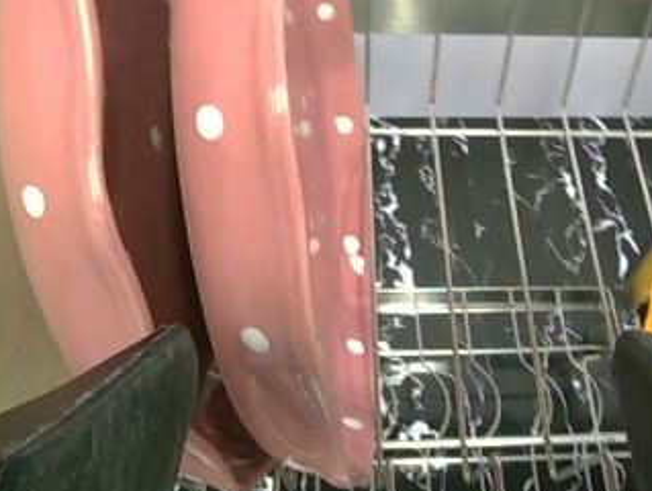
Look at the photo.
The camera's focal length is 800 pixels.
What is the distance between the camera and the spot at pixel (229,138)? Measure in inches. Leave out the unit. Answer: 6.2
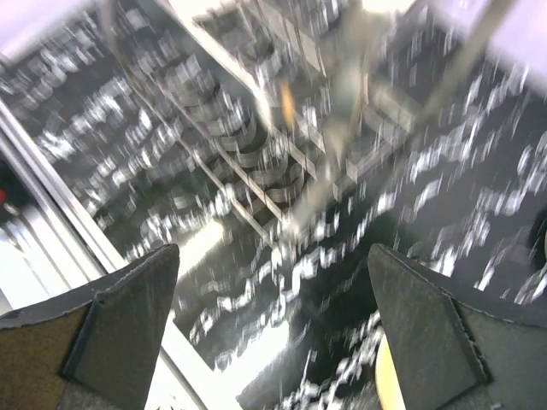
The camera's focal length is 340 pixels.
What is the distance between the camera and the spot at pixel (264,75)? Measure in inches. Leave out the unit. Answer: 23.9
